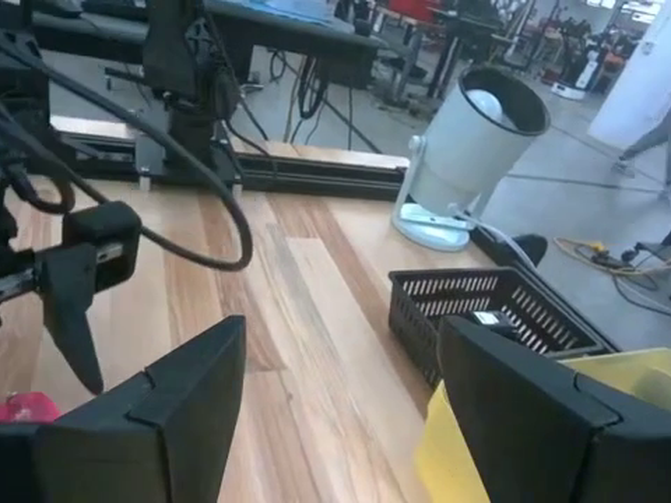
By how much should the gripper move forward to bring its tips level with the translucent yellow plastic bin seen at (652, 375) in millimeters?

~221 millimeters.

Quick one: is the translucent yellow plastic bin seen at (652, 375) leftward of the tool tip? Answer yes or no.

No.

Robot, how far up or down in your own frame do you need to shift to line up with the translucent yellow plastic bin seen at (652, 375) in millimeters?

171 millimeters down.

